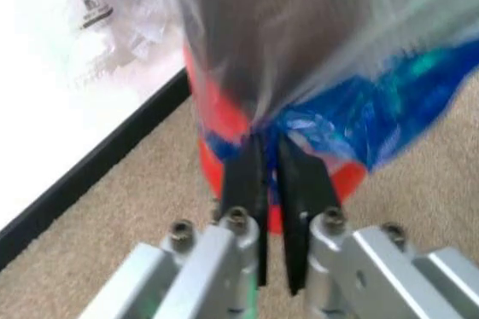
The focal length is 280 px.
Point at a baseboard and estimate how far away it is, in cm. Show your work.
Location: (33, 222)
Opposite edges: (69, 171), (86, 190)
Span in the image = √((86 − 69)² + (190 − 171)²) = 25 px
Physical span ≈ 4.4 cm
Distance = focal length × physical span ÷ span in the image = 280 × 4.4 ÷ 25 = 49.3 cm
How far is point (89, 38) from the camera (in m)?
0.328
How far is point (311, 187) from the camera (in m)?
0.102
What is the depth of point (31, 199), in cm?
45.5
